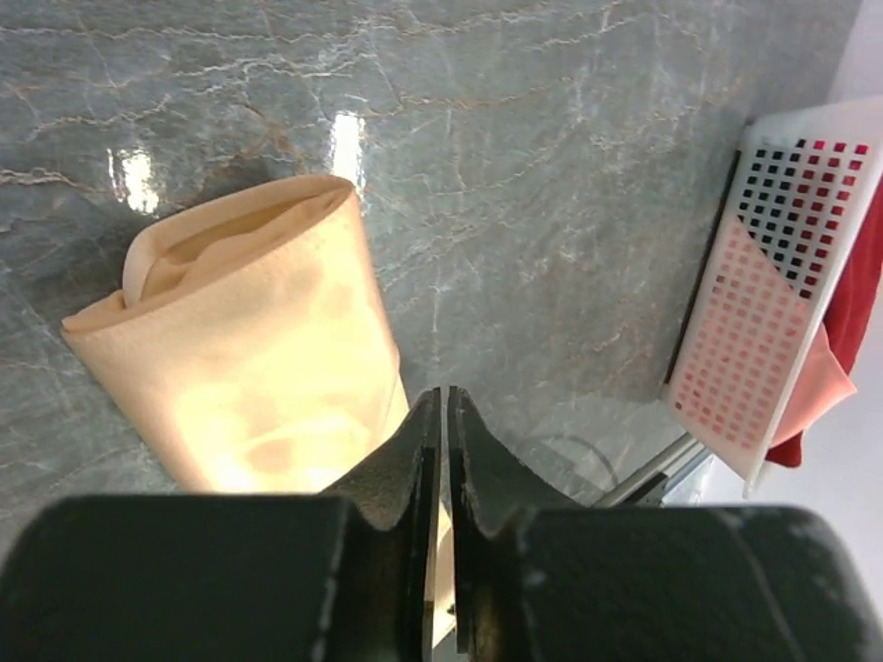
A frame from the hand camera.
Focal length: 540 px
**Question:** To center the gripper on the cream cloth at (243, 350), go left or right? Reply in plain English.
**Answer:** The lateral correction needed for the cream cloth at (243, 350) is to the left.

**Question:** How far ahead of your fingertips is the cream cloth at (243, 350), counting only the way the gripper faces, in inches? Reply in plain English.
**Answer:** The fingertips would draw even with the cream cloth at (243, 350) after a forward move of 0.6 inches.

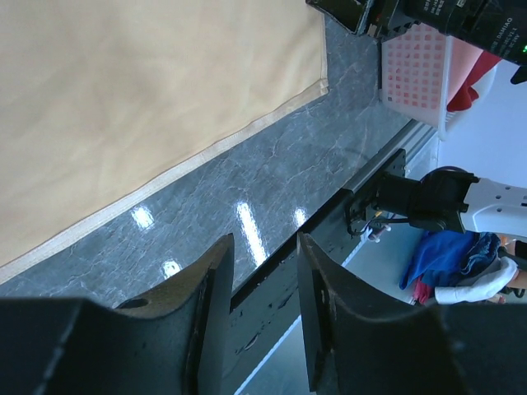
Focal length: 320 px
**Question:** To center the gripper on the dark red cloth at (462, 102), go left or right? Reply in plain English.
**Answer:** The lateral correction needed for the dark red cloth at (462, 102) is to the right.

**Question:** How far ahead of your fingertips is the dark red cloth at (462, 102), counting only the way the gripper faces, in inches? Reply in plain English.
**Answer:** The fingertips would draw even with the dark red cloth at (462, 102) after a forward move of 10.3 inches.

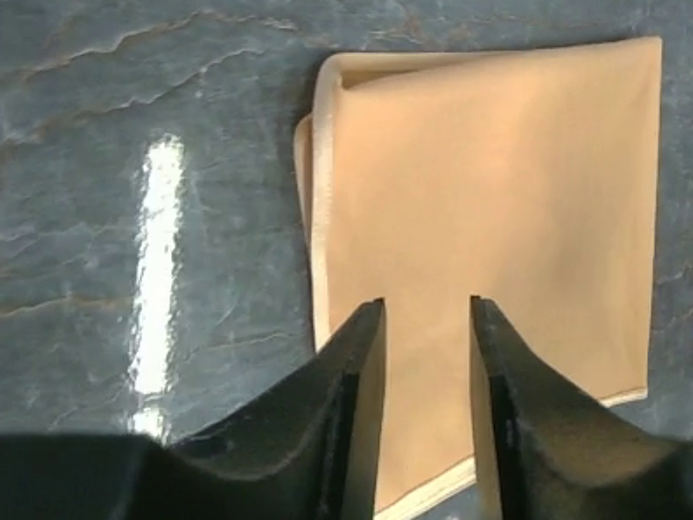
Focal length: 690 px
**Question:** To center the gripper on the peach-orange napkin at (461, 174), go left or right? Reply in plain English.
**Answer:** The lateral correction needed for the peach-orange napkin at (461, 174) is to the right.

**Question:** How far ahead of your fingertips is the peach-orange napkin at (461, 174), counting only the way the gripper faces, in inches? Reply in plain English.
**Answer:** The fingertips would draw even with the peach-orange napkin at (461, 174) after a forward move of 6.6 inches.

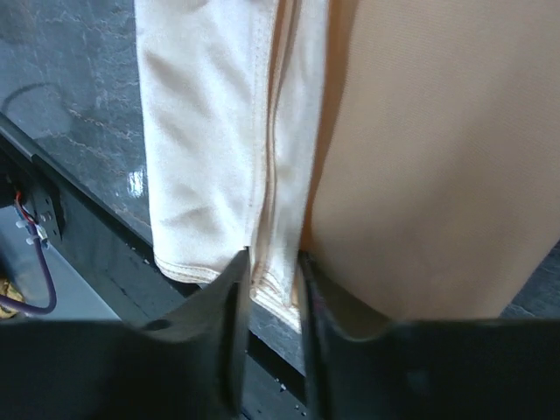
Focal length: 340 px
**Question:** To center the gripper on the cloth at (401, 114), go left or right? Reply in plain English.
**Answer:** The lateral correction needed for the cloth at (401, 114) is to the right.

